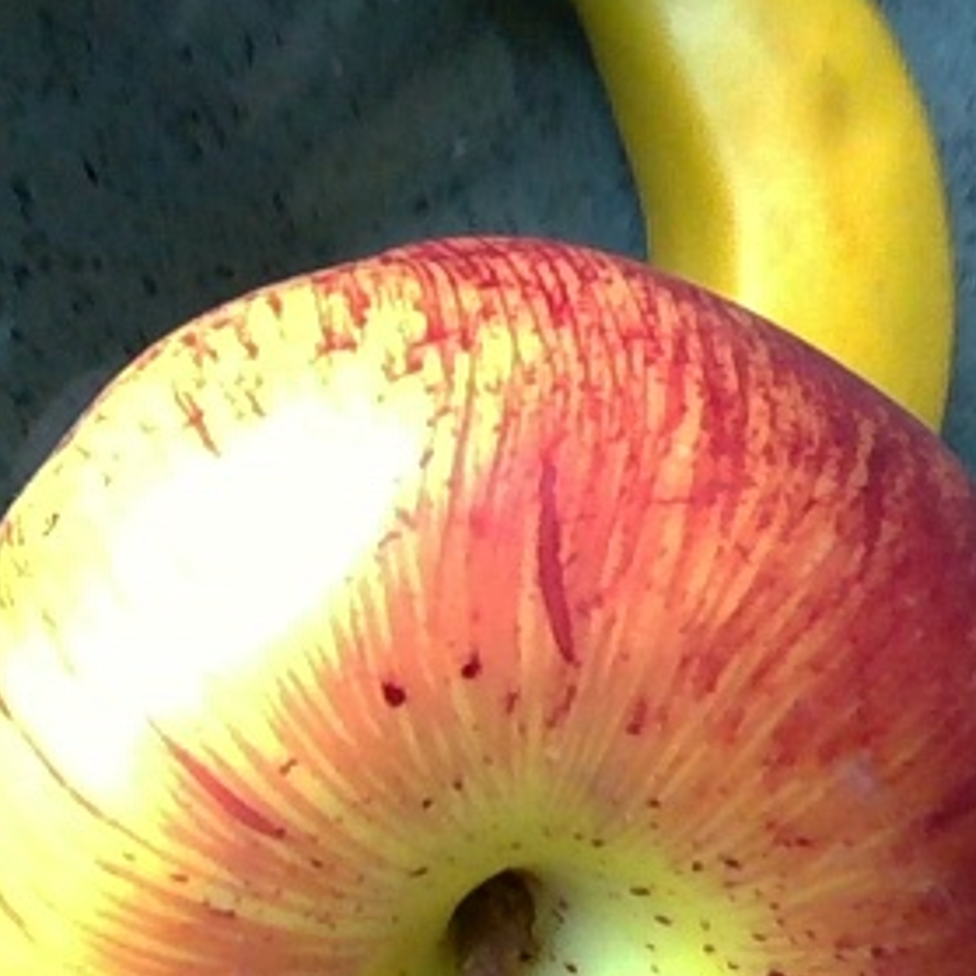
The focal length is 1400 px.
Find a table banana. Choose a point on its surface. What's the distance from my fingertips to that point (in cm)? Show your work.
Where the fingertips would meet: pixel (464, 697), depth ≈ 10.2 cm
Table banana: pixel (774, 124), depth ≈ 18.5 cm
Ahead = object depth - fingertip depth = 18.5 - 10.2 = 8.3 cm
Right of the fingertips ≈ 4.8 cm
Down from the fingertips ≈ -5.8 cm
Straight-line distance = √(ahead² + right² + down²) = √(8.3² + 4.8² + (-5.8)²) = 11.2 cm
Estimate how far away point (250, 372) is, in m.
0.072
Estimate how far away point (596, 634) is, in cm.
6.4
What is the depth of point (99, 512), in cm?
7.1
